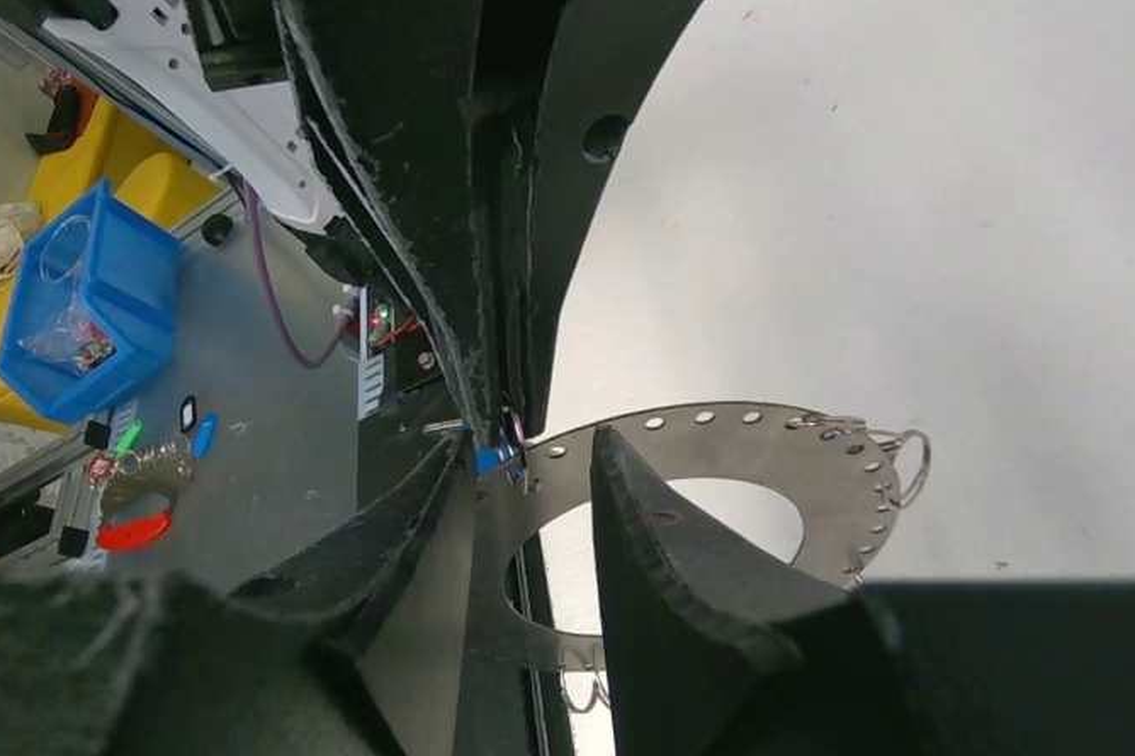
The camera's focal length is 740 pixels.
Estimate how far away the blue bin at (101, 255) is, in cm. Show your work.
True span ≈ 24.2 cm
Opposite edges: (16, 391), (164, 232)
Apparent span = √((164 − 16)² + (391 − 232)²) = 217 px
Depth = focal length × true span / apparent span = 740 × 24.2 / 217 = 82.5 cm
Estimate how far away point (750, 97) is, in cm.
53.3
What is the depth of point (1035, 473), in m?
0.34
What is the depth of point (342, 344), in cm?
66.2
